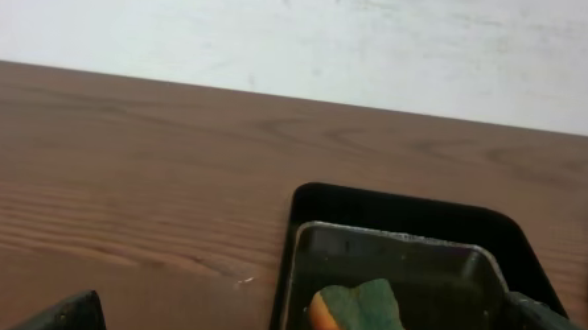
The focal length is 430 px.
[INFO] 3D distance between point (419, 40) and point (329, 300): 402 mm
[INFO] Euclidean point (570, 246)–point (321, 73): 355 mm
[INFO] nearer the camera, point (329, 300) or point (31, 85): point (329, 300)
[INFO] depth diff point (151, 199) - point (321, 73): -204 mm
